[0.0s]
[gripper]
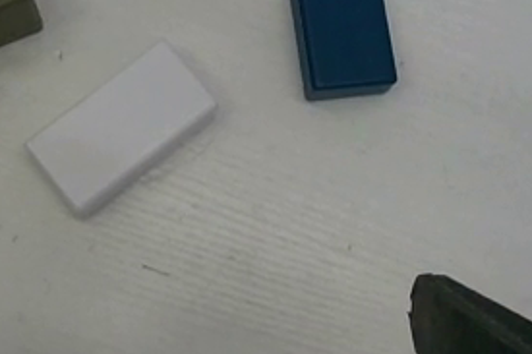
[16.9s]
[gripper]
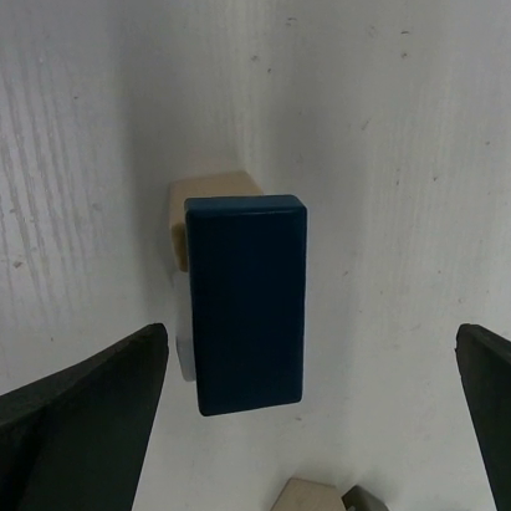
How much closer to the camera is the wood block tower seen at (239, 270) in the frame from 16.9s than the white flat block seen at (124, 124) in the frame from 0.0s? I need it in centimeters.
12.8 centimetres.
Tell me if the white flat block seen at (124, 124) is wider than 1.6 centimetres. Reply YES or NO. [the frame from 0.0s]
YES.
